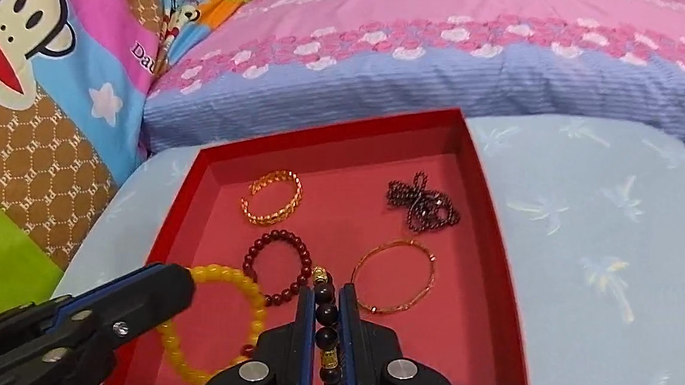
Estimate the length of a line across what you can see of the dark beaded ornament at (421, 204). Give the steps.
Physical span ≈ 3.2 cm
Endpoints: (406, 217), (437, 191)
Apparent span = sqrt((437 - 406)^2 + (217 - 191)^2) = 40 px
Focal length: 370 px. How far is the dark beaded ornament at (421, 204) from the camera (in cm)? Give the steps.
Distance from the camera = focal length * physical span / apparent span = 370 * 3.2 / 40 = 29.6 cm
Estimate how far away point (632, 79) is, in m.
0.286
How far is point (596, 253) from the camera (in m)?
0.209
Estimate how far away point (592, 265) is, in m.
0.205
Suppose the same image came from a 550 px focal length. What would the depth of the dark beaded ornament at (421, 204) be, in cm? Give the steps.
Distance from the camera = focal length * physical span / apparent span = 550 * 3.2 / 40 = 44.0 cm
